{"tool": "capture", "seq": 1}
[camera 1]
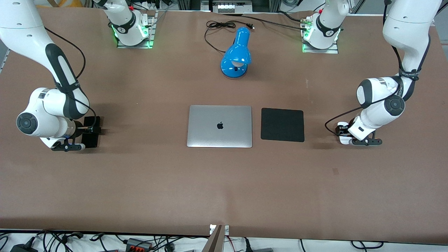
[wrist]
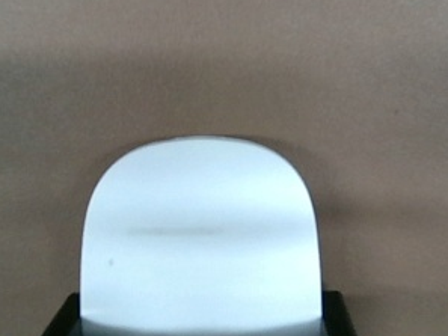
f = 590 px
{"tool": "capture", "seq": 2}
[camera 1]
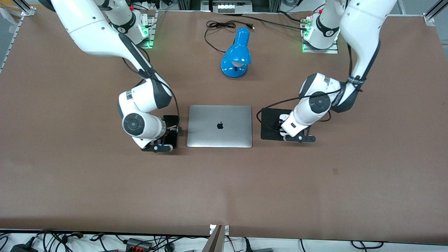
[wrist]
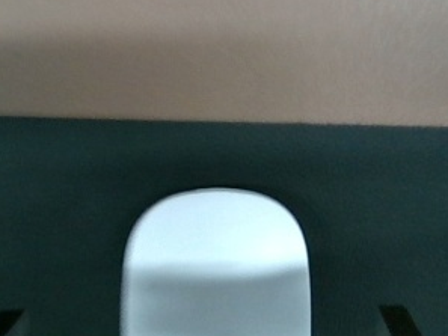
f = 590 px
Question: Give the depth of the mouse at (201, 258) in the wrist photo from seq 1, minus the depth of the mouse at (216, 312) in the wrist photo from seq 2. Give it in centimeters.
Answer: -4.2 centimeters

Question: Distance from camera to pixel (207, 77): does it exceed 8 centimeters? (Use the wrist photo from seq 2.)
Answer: yep

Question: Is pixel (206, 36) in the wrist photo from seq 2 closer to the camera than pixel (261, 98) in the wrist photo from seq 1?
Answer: nope

